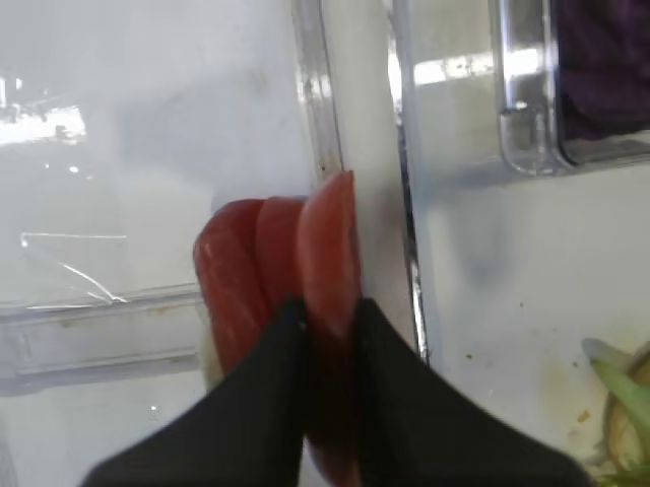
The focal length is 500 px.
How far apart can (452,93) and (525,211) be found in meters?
0.05

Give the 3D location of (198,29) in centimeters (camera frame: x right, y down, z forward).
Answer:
(-4.9, -7.4, 19.4)

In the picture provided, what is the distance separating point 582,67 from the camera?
0.539 ft

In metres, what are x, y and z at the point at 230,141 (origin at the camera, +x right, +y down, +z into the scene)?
(-0.039, -0.032, 0.200)

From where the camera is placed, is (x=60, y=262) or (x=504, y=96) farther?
(x=60, y=262)

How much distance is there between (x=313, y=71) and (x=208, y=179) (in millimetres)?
60

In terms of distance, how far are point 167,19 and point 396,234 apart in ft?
0.41

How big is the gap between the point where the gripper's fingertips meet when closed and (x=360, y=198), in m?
0.09

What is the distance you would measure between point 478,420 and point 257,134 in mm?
153

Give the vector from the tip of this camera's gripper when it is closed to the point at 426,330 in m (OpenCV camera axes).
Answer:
(0.040, 0.018, 0.086)

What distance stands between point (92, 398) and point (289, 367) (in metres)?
0.17

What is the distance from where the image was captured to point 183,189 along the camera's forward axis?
0.20 m

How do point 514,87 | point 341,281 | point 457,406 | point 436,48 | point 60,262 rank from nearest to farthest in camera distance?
point 457,406 → point 341,281 → point 514,87 → point 436,48 → point 60,262

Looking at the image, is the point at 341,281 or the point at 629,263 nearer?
the point at 341,281

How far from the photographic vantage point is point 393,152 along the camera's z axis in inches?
7.71

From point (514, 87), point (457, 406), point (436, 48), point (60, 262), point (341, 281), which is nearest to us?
point (457, 406)

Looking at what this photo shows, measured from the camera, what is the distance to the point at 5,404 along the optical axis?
224mm

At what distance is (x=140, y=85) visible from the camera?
199 millimetres

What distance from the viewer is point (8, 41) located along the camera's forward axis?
199 mm

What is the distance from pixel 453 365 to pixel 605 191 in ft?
0.30

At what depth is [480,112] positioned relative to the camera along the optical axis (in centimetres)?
19.1

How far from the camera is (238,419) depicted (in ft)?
0.23

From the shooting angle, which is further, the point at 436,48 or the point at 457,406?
the point at 436,48

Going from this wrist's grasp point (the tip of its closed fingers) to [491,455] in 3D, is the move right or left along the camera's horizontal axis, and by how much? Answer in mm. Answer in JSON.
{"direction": "right", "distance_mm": 18}

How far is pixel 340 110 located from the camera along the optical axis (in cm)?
19.5

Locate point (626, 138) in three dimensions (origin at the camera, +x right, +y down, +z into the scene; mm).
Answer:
(112, -31, 188)

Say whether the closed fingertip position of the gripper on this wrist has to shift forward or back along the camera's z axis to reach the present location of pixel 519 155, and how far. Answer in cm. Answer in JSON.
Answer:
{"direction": "forward", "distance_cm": 3.1}
